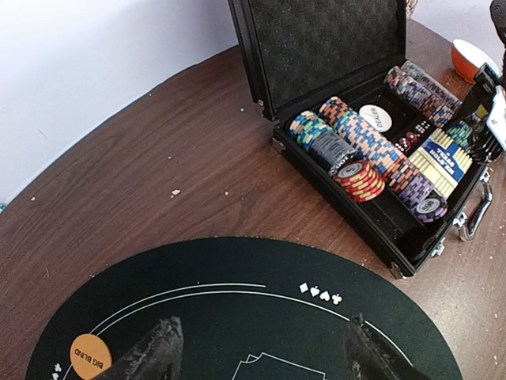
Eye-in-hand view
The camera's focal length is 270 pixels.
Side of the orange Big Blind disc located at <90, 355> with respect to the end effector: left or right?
left
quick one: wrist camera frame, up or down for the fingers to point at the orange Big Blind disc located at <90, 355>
down
